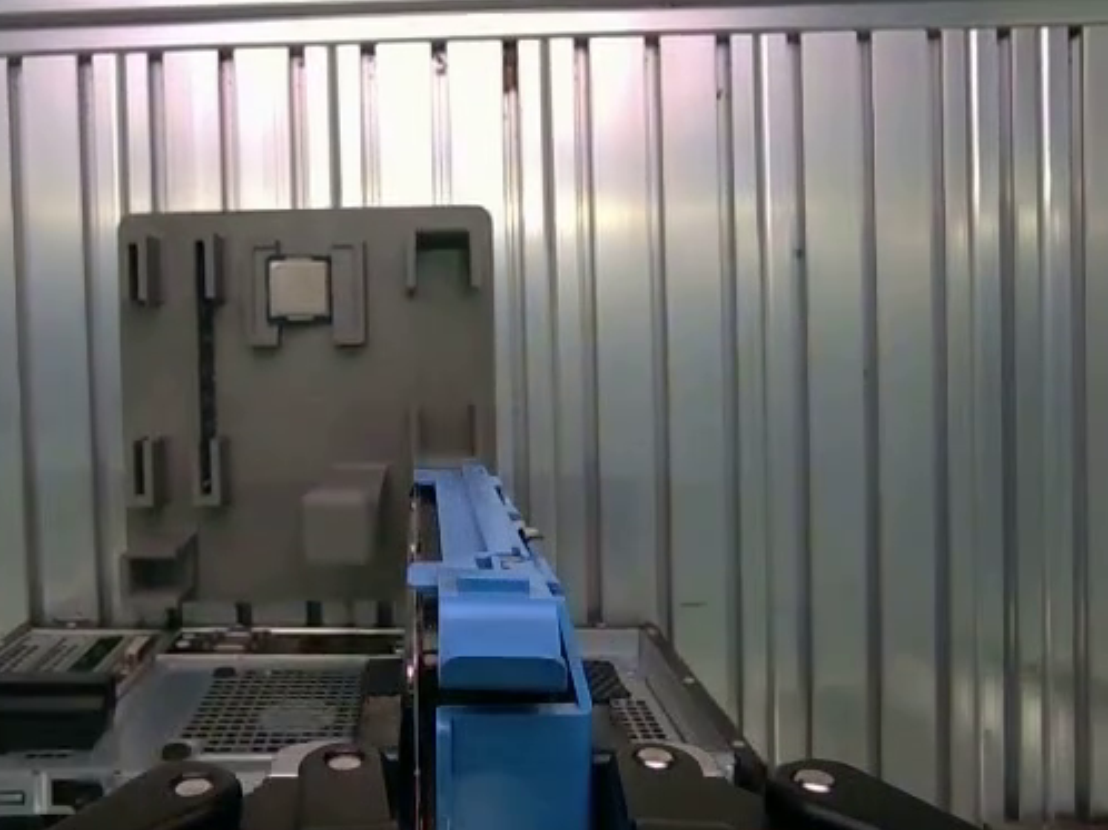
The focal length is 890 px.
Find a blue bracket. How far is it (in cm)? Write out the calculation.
Position in the image: (512, 708)
Edges: (439, 683), (581, 668)
Size in the image = √((581 - 439)² + (683 - 668)²) = 143 px
Real size ≈ 2.1 cm
Depth = focal length · real size / size in the image = 890 · 2.1 / 143 = 13.1 cm
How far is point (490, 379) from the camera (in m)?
0.493
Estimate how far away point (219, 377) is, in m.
0.490
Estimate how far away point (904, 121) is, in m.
0.497
